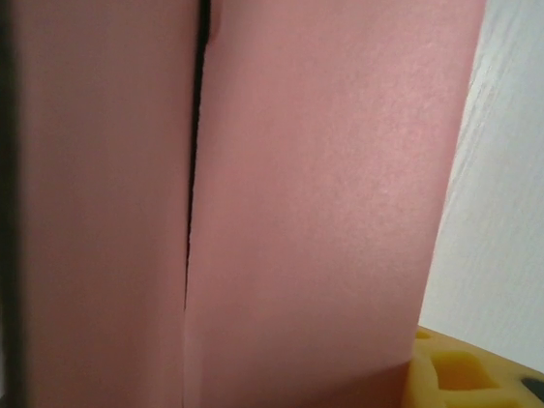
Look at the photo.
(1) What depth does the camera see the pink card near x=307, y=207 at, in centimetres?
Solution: I'd estimate 6.0 centimetres.
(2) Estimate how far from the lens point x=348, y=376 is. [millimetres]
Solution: About 66 millimetres.
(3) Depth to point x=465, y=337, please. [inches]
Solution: Around 7.0 inches.
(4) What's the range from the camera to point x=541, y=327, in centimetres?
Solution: It's about 18.1 centimetres away.
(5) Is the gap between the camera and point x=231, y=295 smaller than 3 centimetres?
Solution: no
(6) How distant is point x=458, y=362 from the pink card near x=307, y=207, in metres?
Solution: That's roughly 0.042 metres.
